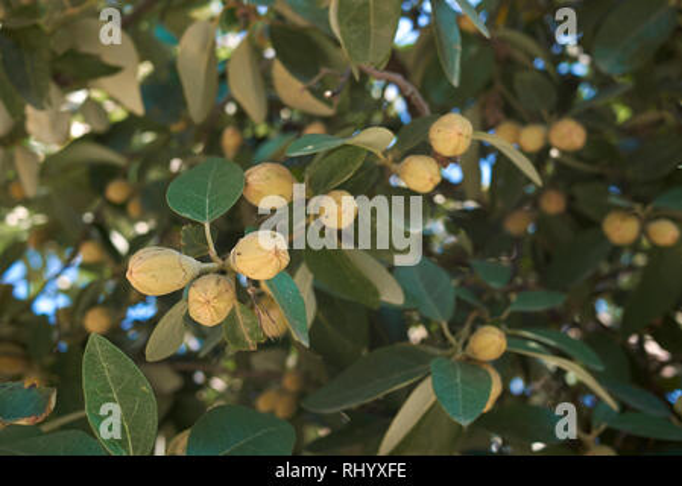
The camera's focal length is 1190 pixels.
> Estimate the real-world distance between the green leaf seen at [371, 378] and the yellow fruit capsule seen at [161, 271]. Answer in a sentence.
The direct distance between the green leaf seen at [371, 378] and the yellow fruit capsule seen at [161, 271] works out to 0.127 m.
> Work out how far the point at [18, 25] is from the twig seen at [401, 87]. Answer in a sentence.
The distance of the point at [18, 25] from the twig seen at [401, 87] is about 0.175 m.
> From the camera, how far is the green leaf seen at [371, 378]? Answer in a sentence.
The scene depth at the green leaf seen at [371, 378] is 0.492 m.
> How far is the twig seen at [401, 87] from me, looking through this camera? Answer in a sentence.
The distance from the camera to the twig seen at [401, 87] is 0.500 m.
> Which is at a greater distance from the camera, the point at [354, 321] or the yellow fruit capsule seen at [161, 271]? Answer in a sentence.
Checking the point at [354, 321] against the yellow fruit capsule seen at [161, 271], the farther from the camera turns out to be the point at [354, 321].
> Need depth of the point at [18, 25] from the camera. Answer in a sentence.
In this image, the depth of the point at [18, 25] is roughly 0.530 m.
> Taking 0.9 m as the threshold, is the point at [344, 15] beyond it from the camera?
no
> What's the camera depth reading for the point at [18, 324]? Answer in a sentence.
The range from the camera to the point at [18, 324] is 0.651 m.
